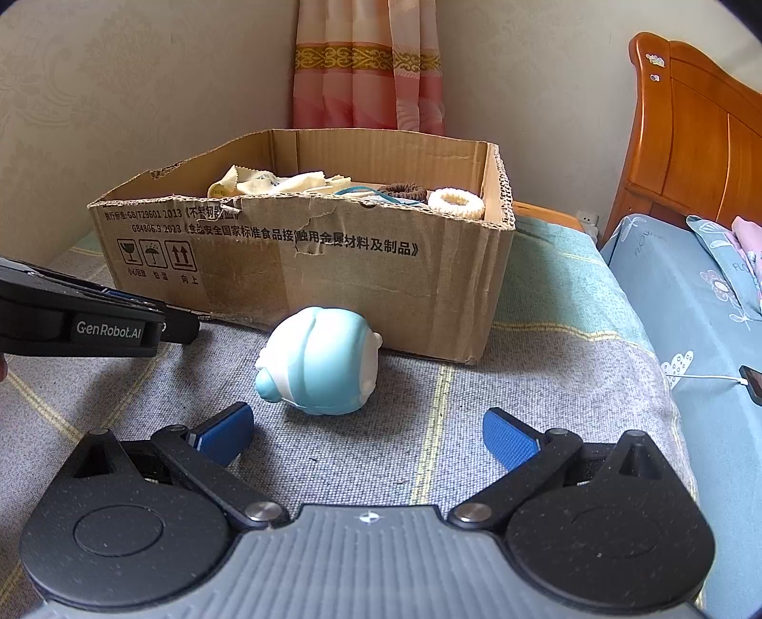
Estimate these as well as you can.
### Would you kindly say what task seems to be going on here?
A gripper seems to be about to pick up the light blue and white toy, perhaps to put it in the cardboard box.

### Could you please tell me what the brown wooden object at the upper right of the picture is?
It appears to be the wooden headboard of a bed.

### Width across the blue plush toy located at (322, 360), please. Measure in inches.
2.0 in

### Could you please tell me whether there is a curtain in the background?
Yes, there is.

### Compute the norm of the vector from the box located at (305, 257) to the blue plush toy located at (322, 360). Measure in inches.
2.1 in

